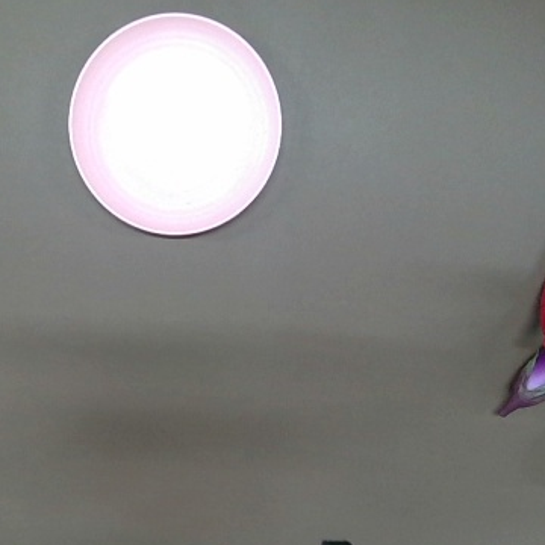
### Which way, left or right, should the pink plate at (176, 118) be pushed, as seen from the camera, to bring it to the middle of the picture? Answer in JSON.
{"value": "right"}

### If this photo were printed mirror-reversed across a two-page spread, which page would the pink plate at (176, 118) be on, left or right? Answer in JSON.
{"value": "right"}

